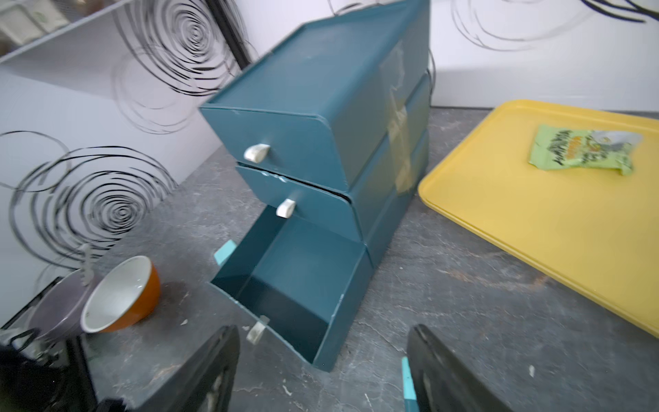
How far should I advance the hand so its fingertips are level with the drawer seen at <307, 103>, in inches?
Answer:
5 inches
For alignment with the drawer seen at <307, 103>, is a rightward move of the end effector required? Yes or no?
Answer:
no
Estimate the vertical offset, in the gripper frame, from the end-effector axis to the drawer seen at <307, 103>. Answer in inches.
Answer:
up: 3 inches
